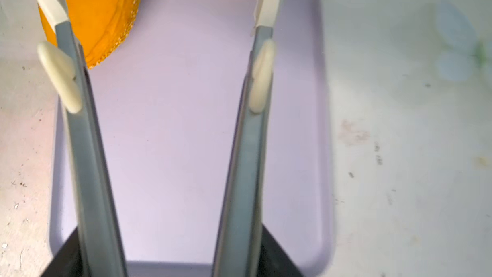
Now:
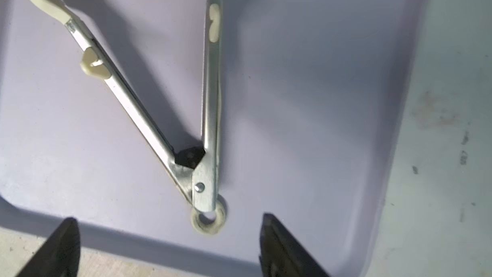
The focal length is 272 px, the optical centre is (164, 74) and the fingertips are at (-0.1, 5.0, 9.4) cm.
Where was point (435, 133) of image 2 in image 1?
[356, 147]
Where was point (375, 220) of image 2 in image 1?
[333, 216]
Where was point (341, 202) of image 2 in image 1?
[307, 207]
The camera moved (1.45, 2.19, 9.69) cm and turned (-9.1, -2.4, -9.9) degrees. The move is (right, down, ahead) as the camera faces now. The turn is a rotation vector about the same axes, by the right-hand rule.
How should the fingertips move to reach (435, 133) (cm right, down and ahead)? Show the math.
In image 1: (356, 147)
Lens distortion: small
Without the rotation = (356, 147) rotated by (9.1, 2.4, 9.9) degrees = (354, 136)
Disparity in x = 354 - 435 = -81 px
Pixels from centre = 354 - 164 = 190 px
Depth = (focal length * move right - pixels from centre * move ahead) / disparity = (272 * 1.45 - 190 * 9.69) / (-81) = (394.4 - 1841.1) / (-81) = -1446.7 / (-81) = 17.9 cm
Right of the camera ~ 17.9 cm
Down from the camera ~ 3.5 cm
Offset = (right, down, depth) - fingertips = (17.9, 3.5, 17.9) - (-0.1, 5.0, 9.4) = (18.0, -1.5, 8.5) cm
Between the fingers? no
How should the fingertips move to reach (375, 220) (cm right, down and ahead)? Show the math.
In image 1: (333, 216)
Lens distortion: small
Without the rotation = (333, 216) rotated by (9.1, 2.4, 9.9) degrees = (314, 193)
Disparity in x = 314 - 375 = -61 px
Pixels from centre = 314 - 164 = 150 px
Depth = (focal length * move right - pixels from centre * move ahead) / disparity = (272 * 1.45 - 150 * 9.69) / (-61) = (394.4 - 1453.5) / (-61) = -1059.1 / (-61) = 17.4 cm
Right of the camera ~ 13.5 cm
Down from the camera ~ 8.7 cm
Offset = (right, down, depth) - fingertips = (13.5, 8.7, 17.4) - (-0.1, 5.0, 9.4) = (13.6, 3.7, 8.0) cm
Between the fingers? no
